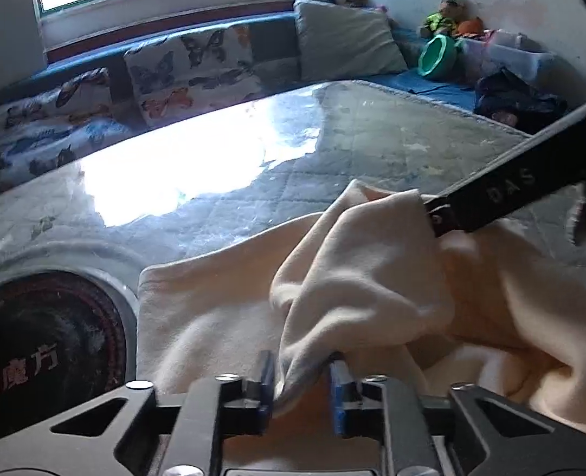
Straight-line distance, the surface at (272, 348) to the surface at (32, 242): twenty-seven centimetres.
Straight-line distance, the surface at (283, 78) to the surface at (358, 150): one hundred seventy-one centimetres.
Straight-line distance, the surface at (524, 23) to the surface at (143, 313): two hundred seventeen centimetres.
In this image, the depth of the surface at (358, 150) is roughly forty-one centimetres.
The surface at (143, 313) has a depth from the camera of twenty-two centimetres.
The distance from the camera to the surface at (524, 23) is one hundred fifty-eight centimetres.
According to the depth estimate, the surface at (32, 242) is thirty-two centimetres from the camera.
